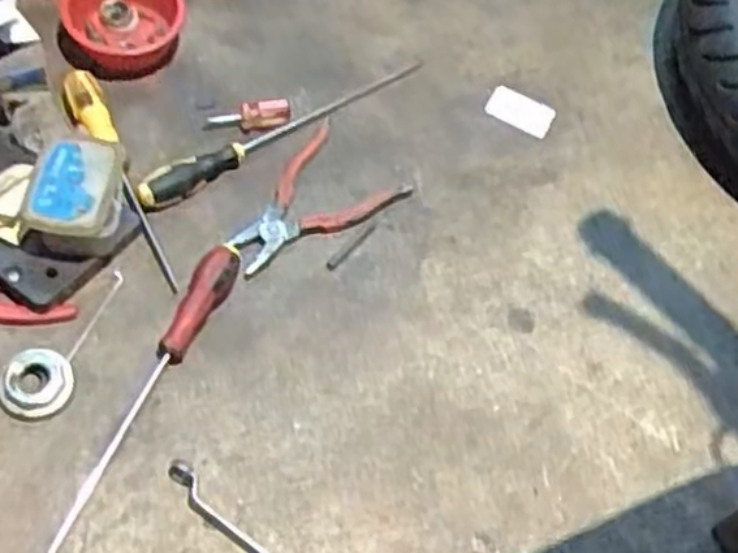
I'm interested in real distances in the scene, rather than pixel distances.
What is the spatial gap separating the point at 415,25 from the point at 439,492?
0.520m

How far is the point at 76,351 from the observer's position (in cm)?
83.5

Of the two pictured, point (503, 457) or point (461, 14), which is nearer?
point (503, 457)

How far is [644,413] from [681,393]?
47 mm

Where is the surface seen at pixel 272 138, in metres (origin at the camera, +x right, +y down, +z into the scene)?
(-0.096, -0.138, 0.970)

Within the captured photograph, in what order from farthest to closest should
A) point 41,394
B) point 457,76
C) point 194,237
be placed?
point 457,76 > point 194,237 > point 41,394

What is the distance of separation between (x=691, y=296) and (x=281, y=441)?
17.08 inches

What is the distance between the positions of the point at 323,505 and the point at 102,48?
52.1 centimetres

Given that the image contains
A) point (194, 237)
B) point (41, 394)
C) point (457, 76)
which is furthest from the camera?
point (457, 76)

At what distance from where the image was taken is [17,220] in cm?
84.1

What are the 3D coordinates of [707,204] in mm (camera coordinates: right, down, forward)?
(353, -75, 1021)

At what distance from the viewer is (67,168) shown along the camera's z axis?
33.37 inches

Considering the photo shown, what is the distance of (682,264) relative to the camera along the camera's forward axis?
98.1cm

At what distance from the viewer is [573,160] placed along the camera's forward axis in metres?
1.017

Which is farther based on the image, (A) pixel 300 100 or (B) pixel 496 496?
(A) pixel 300 100

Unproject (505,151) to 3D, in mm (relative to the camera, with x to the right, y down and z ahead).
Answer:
(141, -129, 1005)

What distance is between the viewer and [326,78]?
1006 millimetres

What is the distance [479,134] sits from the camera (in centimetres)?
101.3

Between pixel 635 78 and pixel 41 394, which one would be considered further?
pixel 635 78

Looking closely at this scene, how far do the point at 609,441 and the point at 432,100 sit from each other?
40.3 centimetres

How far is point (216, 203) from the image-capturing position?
3.088 feet

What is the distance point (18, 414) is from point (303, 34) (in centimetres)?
49.5

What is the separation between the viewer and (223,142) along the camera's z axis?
95.7 cm
